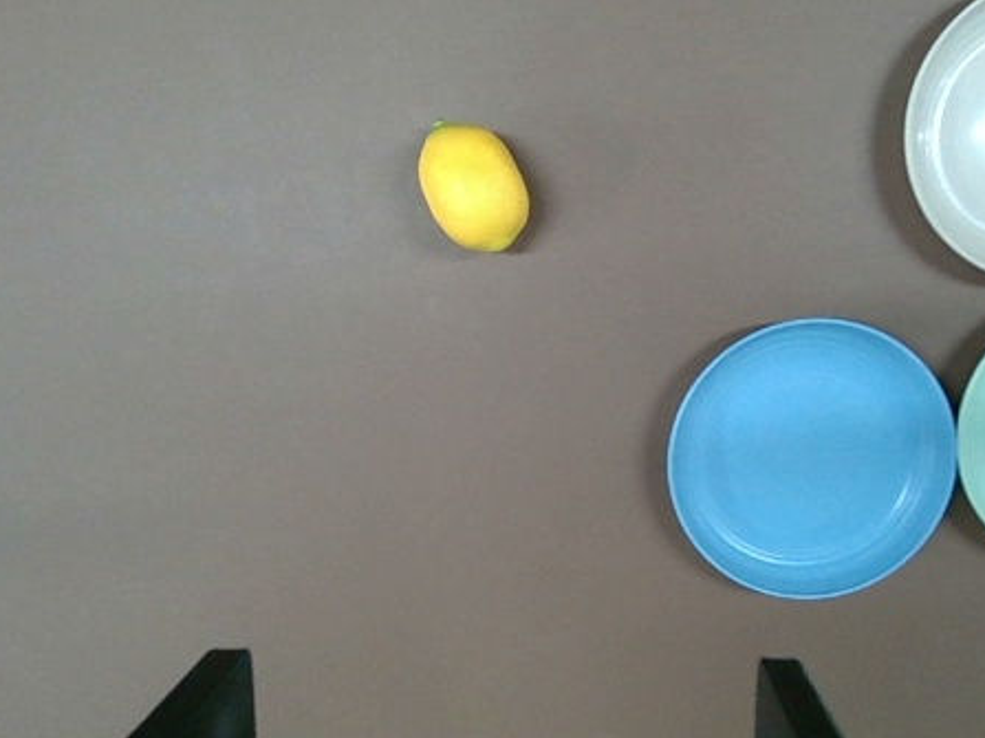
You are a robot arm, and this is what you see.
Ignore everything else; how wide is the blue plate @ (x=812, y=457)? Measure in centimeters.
20.0 cm
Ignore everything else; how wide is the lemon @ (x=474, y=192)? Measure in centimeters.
6.2 cm
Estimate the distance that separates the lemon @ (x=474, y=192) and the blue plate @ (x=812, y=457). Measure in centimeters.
29.7 cm
